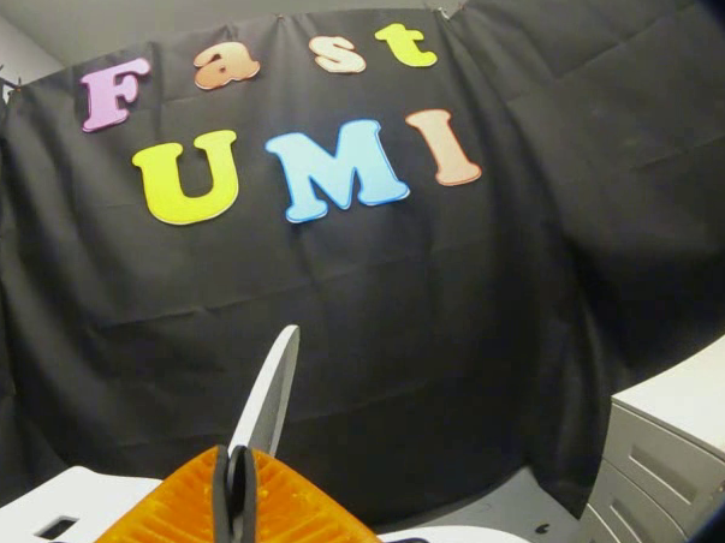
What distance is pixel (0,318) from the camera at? around 65.8 cm
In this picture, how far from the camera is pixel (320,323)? around 100.1 cm
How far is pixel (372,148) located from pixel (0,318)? around 116.0 cm
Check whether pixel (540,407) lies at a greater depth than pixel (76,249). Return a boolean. true
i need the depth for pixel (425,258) around 110.5 cm
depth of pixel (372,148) around 111.7 cm
